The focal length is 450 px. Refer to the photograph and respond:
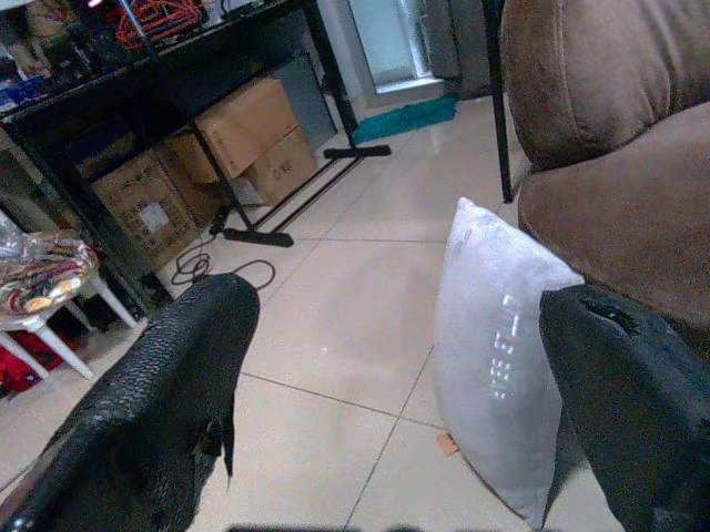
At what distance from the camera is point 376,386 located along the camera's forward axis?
95.8 centimetres

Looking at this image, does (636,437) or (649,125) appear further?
(649,125)

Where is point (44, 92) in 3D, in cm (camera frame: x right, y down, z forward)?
(-88.6, -47.5, 125.1)

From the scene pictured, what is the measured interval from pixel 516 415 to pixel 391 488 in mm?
310

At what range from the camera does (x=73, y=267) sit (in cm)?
123.8

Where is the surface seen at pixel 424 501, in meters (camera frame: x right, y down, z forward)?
(0.101, 0.393, 0.742)

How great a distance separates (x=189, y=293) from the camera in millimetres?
83

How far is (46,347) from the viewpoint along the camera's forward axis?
1386 millimetres

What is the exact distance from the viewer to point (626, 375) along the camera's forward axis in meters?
0.071

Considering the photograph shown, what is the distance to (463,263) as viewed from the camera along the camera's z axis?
0.615 m

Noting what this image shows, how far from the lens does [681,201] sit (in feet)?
1.647

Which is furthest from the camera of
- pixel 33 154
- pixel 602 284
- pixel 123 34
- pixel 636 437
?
pixel 123 34

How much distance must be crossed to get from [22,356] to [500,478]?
1.382 metres

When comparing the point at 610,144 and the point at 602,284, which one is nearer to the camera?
the point at 602,284

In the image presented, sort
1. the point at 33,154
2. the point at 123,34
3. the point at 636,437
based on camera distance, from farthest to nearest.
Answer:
1. the point at 123,34
2. the point at 33,154
3. the point at 636,437

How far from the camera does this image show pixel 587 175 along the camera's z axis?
624mm

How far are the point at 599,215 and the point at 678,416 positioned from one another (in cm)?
55.4

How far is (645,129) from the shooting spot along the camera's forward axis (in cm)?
69.7

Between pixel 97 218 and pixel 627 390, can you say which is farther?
pixel 97 218

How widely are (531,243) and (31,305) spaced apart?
125.3 centimetres

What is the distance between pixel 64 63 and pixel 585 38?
155.1 cm

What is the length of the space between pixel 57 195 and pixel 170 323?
1443 mm

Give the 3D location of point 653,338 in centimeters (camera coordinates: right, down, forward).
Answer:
(4.5, 1.2, 6.9)
